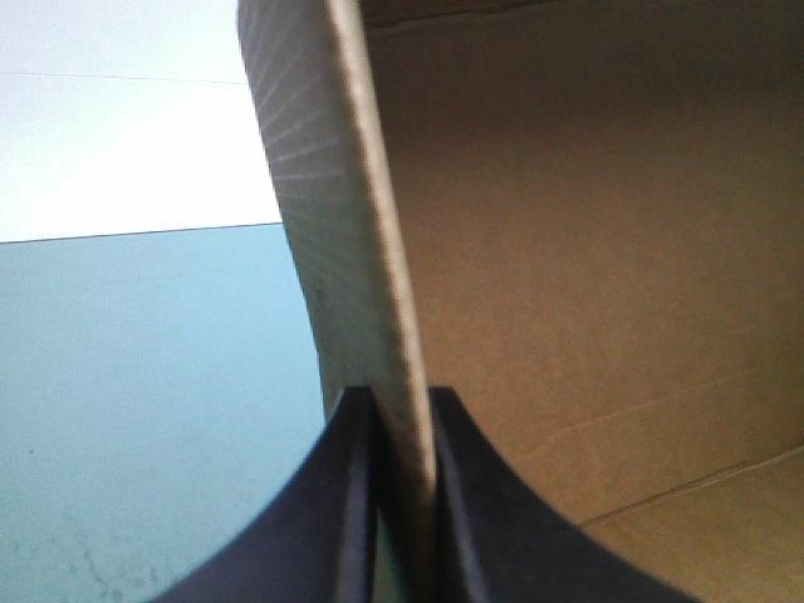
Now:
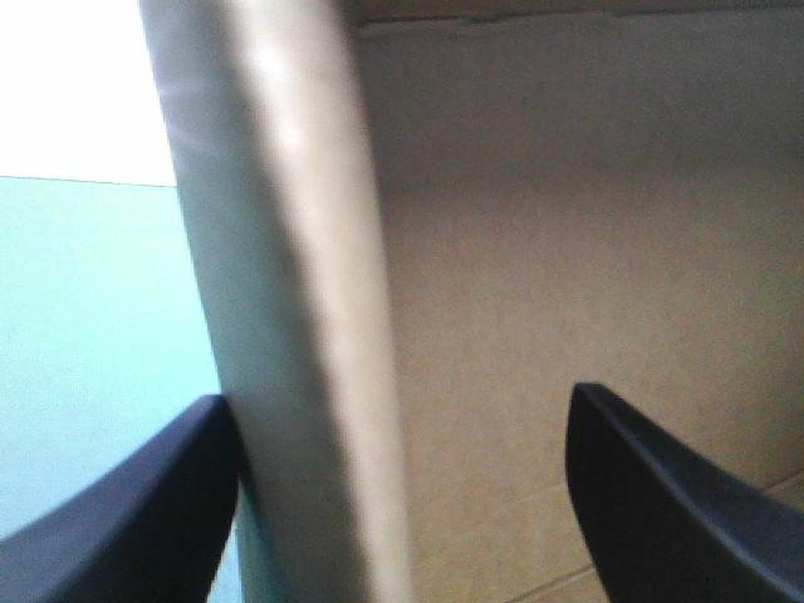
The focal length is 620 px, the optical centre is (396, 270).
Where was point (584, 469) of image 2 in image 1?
on the gripper
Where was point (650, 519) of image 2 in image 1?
on the gripper
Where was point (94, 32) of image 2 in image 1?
[144, 87]
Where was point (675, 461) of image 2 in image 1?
on the gripper
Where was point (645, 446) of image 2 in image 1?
on the gripper
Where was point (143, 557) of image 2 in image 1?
on the gripper
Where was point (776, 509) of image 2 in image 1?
on the gripper
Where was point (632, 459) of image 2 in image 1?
on the gripper
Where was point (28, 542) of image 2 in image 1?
on the gripper
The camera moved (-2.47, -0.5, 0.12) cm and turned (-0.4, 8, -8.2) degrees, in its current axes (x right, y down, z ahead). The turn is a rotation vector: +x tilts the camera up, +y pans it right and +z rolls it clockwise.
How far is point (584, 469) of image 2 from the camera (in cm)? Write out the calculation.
In image 1: it moves with the camera, so can't triangulate
Depth ≈ 10.9 cm
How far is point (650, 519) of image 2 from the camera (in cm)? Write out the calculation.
In image 1: it moves with the camera, so can't triangulate
Depth ≈ 8.6 cm
